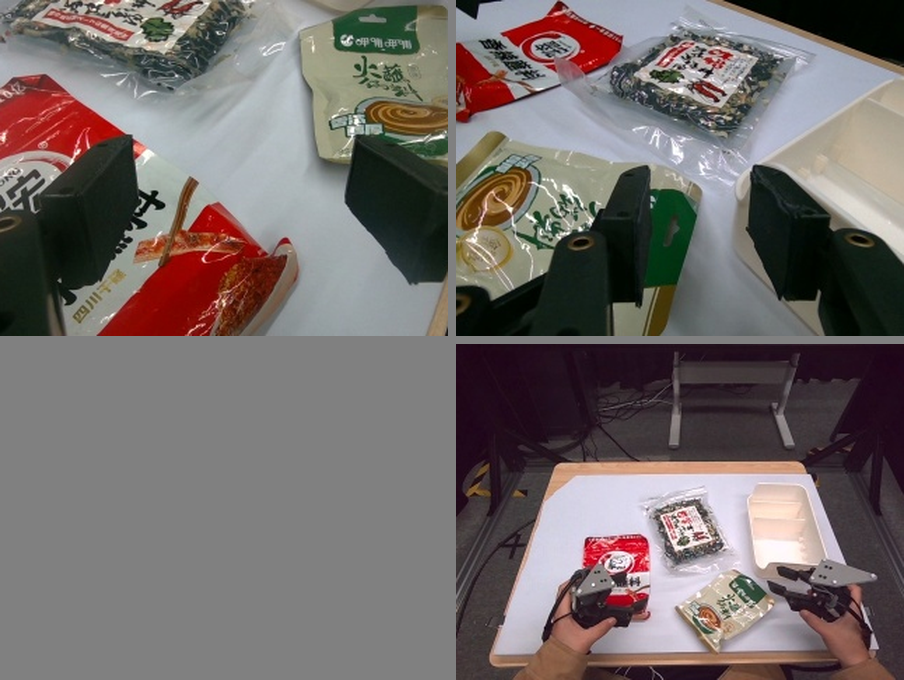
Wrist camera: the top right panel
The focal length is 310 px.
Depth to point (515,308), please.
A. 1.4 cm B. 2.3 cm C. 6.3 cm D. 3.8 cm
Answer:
C
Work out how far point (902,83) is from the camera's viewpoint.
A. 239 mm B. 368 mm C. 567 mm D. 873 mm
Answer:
A
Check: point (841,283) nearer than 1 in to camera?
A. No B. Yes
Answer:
A
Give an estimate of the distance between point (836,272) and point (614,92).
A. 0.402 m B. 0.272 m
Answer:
B
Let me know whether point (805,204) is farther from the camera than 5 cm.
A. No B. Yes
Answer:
B
